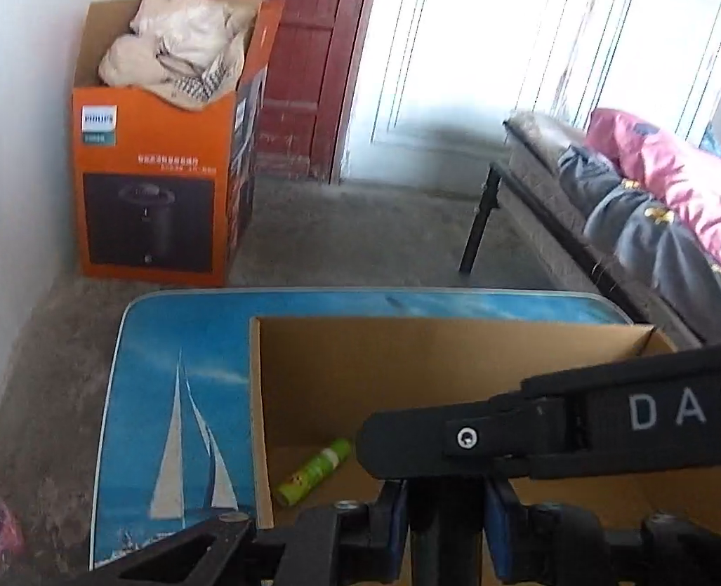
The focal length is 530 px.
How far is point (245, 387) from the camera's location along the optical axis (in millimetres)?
417

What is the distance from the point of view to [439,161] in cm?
206.0

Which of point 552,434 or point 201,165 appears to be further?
point 201,165

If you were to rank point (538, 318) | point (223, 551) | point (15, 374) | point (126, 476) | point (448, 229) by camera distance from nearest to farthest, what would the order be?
point (223, 551)
point (126, 476)
point (538, 318)
point (15, 374)
point (448, 229)

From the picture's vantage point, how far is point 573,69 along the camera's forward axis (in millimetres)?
1881

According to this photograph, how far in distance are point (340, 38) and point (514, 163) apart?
0.855 meters

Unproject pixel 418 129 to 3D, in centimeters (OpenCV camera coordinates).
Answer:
(20.9, -64.7, 199.1)

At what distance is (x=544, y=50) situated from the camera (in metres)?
1.838

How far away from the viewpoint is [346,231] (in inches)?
68.72

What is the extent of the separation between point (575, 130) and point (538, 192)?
193 millimetres

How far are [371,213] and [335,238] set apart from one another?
252mm

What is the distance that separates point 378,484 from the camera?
0.346 m

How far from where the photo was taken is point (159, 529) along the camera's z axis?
29.5 cm

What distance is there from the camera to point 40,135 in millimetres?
1070

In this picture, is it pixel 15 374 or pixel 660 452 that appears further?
pixel 15 374

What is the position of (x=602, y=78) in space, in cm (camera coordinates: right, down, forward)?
(96.2, -93.5, 190.2)

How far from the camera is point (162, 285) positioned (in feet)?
4.436

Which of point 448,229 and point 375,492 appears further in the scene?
point 448,229

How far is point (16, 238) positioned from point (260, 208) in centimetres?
90.3

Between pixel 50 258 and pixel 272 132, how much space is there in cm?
99.7

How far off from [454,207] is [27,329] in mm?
1565

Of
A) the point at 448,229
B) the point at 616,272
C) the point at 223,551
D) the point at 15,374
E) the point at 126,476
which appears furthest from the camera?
the point at 448,229

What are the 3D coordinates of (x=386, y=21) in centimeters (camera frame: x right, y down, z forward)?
(5.9, -100.6, 175.4)
